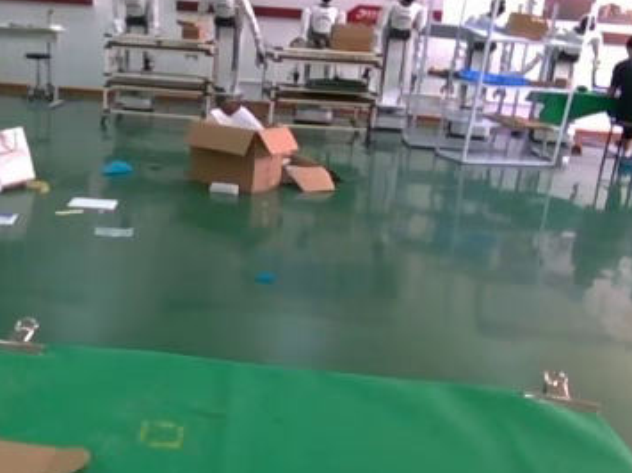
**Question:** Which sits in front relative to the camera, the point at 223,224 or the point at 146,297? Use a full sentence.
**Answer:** Between the point at 146,297 and the point at 223,224, the nearer to the camera turns out to be the point at 146,297.

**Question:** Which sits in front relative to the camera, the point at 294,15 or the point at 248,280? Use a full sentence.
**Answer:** Between the point at 248,280 and the point at 294,15, the nearer to the camera turns out to be the point at 248,280.

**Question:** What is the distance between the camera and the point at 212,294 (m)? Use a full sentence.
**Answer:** The camera is separated from the point at 212,294 by 2.92 m.

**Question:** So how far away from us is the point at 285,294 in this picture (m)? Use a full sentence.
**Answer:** The camera sees the point at 285,294 at a depth of 3.02 m.

